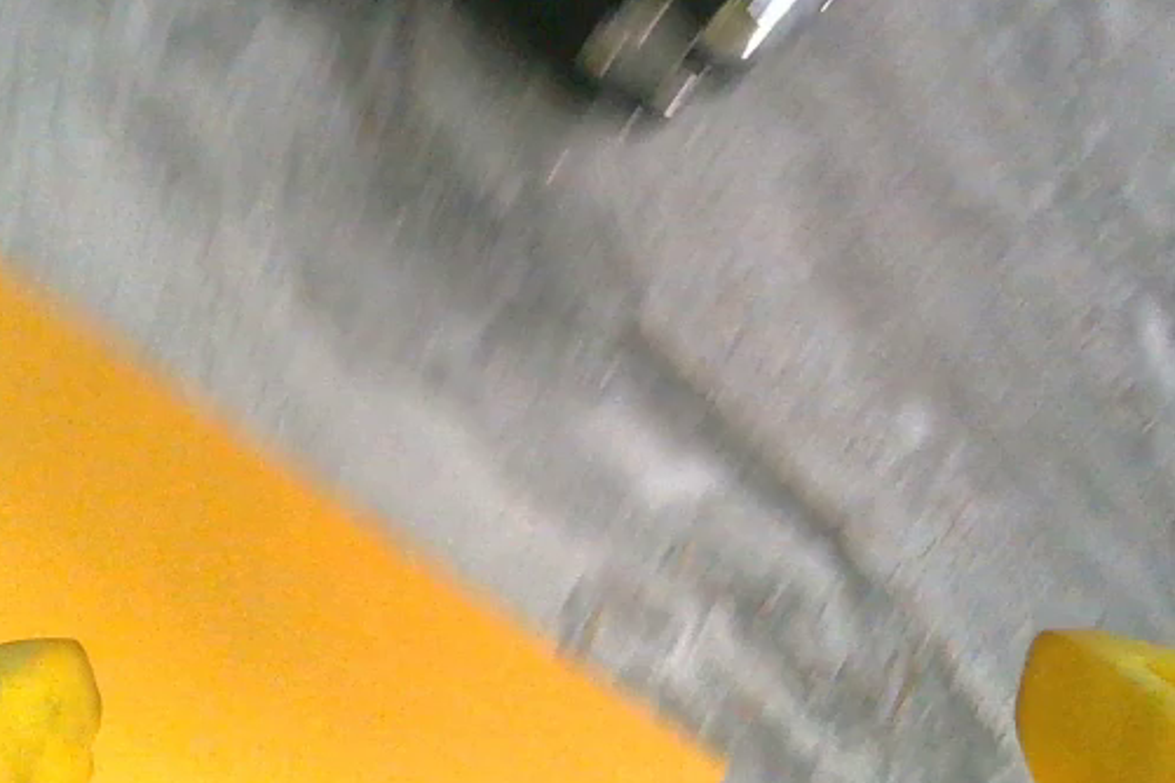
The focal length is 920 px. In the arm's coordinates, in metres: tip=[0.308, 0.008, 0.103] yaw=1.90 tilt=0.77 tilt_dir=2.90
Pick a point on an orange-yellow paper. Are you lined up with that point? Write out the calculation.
Orange-yellow paper: at (336, 732)
Where the gripper would land, going straight down: (332, 608)
Offset right in the image ~ 0.001 m
Offset up in the image ~ -0.022 m
Image right, in the arm's axes = (cos(yaw), sin(yaw)) = (cos(1.90), sin(1.90)) = (-0.323, 0.946)
Image up, in the arm's axes = (-sin(yaw), cos(yaw)) = (-0.946, -0.323)
Move = offset right * image right + offset up * image up = 0.001 * (-0.323, 0.946) + (-0.022) * (-0.946, -0.323) = (0.020, 0.008) m
Goal = tip + move = (0.308, 0.008) + (0.020, 0.008) = (0.328, 0.016) m
Length of the move = sqrt(0.020**2 + 0.008**2) = 0.022 m
Lined up (within 0.02 m)? 0.022 >= 0.02, so no
